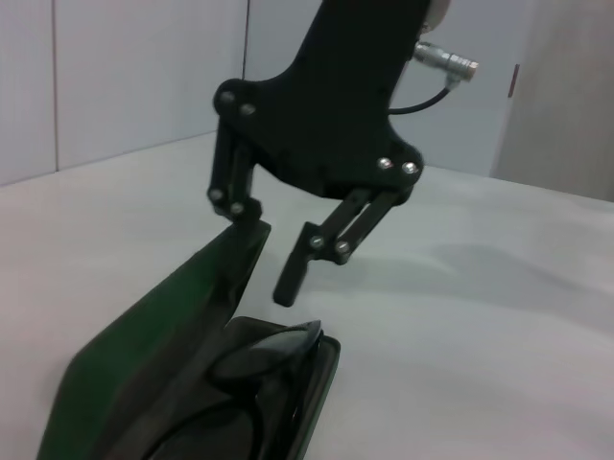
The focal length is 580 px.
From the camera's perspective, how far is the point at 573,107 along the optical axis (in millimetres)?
1508

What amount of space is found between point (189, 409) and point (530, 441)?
0.17 metres

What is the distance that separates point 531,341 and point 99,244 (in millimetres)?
314

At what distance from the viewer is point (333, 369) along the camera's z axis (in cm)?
31.5

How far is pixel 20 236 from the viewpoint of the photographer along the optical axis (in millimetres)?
440

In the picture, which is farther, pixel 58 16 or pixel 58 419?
pixel 58 16

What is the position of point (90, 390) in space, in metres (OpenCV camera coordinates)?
(-0.061, 0.046, 0.171)

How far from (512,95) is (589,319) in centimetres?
47.9

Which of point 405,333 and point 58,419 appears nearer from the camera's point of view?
point 58,419

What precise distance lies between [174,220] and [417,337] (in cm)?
24.3

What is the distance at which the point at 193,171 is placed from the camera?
659 millimetres

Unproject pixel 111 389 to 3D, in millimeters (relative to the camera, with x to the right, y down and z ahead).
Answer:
(-55, 46, 173)

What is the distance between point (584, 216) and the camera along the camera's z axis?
2.245 feet

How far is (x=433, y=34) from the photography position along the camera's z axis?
0.79 meters

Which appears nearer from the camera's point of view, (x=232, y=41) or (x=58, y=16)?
(x=58, y=16)

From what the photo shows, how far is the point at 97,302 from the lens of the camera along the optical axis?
0.37 m

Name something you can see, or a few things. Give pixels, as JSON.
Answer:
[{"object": "glasses", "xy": [254, 360]}]

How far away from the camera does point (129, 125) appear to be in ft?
2.20
